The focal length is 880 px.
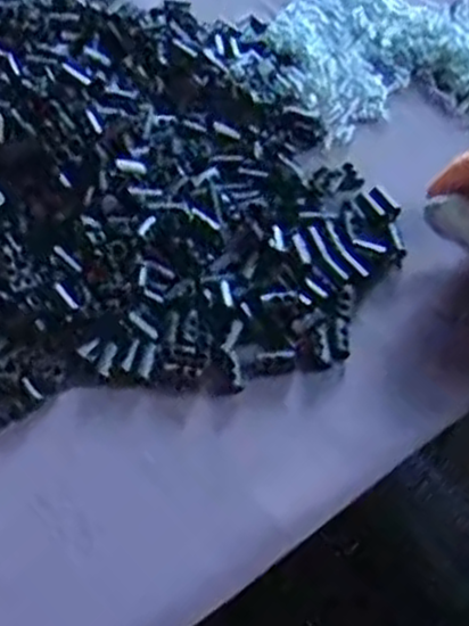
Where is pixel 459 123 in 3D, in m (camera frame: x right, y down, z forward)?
(0.130, -0.110, 0.506)

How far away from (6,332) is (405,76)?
0.283 m

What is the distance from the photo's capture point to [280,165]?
0.478 m

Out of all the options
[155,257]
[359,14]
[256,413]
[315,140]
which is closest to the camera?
[256,413]

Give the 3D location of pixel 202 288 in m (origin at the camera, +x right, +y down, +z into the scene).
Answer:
(-0.016, -0.012, 0.428)

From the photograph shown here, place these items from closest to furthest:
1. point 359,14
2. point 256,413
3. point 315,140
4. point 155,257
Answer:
point 256,413 → point 155,257 → point 315,140 → point 359,14

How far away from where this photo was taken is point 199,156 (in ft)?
1.571

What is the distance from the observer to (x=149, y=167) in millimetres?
466

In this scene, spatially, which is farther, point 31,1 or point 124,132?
point 31,1

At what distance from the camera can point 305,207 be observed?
0.458 meters

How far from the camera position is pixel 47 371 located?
404 millimetres

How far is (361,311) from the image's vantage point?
1.393 feet

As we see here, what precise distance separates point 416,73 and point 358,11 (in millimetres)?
62

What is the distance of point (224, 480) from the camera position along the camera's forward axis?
0.381m

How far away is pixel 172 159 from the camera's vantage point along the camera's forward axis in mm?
473

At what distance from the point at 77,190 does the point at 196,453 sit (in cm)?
15.7

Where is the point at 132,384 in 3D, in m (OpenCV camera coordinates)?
(-0.047, 0.032, 0.402)

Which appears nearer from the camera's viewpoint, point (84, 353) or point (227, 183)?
point (84, 353)

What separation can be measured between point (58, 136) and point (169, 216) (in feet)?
0.260

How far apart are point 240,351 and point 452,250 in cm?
11.5

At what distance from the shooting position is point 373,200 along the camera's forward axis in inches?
18.31

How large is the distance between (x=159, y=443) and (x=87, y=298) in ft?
0.265

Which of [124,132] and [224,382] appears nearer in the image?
[224,382]
